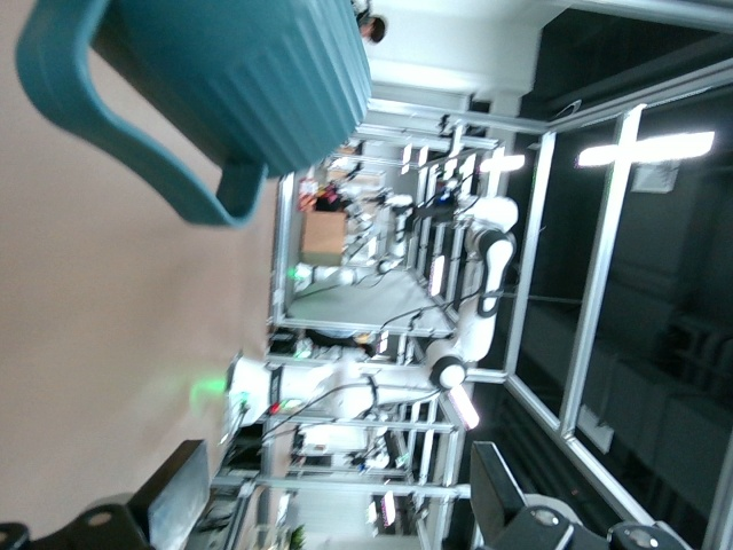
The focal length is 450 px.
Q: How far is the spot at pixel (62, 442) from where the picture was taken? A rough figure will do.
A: 19 in.
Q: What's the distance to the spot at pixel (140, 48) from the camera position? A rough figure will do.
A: 5 in.
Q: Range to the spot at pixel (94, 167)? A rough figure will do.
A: 19 in.
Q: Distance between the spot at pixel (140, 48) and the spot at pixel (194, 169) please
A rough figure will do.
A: 30 in.
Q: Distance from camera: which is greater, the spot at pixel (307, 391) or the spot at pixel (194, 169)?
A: The spot at pixel (307, 391).
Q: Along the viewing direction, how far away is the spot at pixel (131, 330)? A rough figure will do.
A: 25 in.
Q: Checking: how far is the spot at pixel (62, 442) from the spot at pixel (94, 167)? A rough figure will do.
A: 12 in.
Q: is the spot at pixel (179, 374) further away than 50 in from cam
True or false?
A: False.
